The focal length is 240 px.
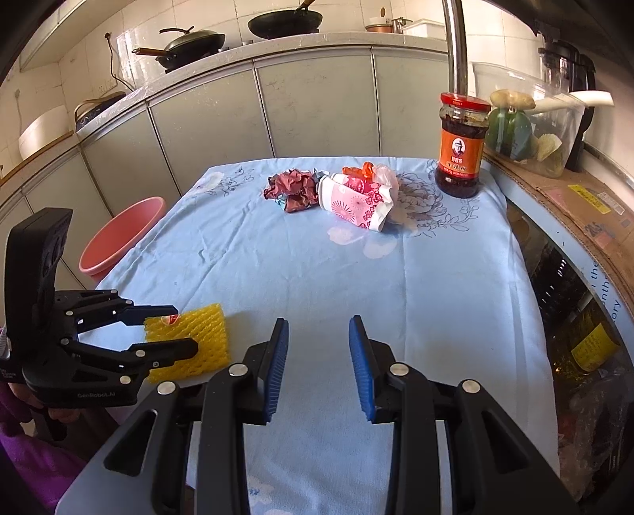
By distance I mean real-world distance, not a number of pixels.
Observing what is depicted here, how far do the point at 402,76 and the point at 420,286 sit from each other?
0.840 meters

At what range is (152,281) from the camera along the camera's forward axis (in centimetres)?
24.6

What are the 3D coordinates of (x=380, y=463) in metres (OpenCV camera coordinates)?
(0.037, 0.118, 0.103)

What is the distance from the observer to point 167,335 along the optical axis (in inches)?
6.59

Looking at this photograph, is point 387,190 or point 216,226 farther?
point 216,226

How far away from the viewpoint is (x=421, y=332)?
165 mm

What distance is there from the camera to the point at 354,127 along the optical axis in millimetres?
773

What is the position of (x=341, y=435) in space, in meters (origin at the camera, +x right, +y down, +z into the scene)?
(0.015, 0.106, 0.120)

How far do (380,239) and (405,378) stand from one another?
0.621 ft

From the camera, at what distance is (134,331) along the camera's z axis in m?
0.193

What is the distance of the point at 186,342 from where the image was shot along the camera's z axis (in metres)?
0.155

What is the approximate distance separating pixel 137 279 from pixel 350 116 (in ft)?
2.626

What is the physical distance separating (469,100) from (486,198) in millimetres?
132

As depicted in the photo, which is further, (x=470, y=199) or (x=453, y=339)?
(x=470, y=199)

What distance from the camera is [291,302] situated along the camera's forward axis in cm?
20.3

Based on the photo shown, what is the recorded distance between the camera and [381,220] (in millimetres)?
233

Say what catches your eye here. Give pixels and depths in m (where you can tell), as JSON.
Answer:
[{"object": "yellow foam net", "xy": [202, 340]}, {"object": "pink tissue pack", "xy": [356, 202], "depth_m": 0.243}, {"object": "orange wrapper", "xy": [358, 170], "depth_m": 0.279}]

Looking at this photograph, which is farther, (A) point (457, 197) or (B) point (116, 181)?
(B) point (116, 181)
